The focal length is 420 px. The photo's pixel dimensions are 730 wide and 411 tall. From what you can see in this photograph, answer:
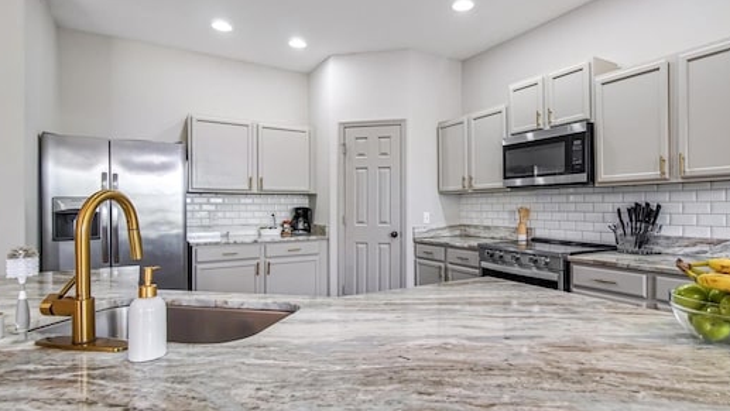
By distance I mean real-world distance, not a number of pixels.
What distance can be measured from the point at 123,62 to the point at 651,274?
15.4ft

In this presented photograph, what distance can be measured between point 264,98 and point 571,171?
11.2ft

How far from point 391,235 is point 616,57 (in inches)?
96.5

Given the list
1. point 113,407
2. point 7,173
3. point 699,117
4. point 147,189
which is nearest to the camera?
point 113,407

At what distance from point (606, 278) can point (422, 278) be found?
6.17 ft

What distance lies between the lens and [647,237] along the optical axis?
2694 mm

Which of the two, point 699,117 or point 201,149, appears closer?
point 699,117

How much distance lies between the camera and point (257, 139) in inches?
175

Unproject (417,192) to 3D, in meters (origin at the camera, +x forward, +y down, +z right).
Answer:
(4.25, -0.13, 0.54)

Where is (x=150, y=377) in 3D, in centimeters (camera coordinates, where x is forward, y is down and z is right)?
(80, 32, -40)

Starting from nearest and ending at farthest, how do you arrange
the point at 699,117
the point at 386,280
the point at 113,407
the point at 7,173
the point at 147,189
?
the point at 113,407, the point at 699,117, the point at 7,173, the point at 147,189, the point at 386,280

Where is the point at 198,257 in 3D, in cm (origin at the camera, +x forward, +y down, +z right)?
(384, 47, -149)

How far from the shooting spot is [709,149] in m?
2.21

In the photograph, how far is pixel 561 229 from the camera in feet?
11.3

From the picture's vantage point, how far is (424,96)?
4.32m

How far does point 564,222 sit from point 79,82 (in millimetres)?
4508

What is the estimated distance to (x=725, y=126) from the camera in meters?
2.14

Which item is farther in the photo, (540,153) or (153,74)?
(153,74)

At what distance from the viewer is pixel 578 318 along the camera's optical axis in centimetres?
113

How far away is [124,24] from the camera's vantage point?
3.86m

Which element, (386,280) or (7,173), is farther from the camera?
(386,280)

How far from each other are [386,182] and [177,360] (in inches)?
139

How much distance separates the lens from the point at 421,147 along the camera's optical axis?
4.29 m
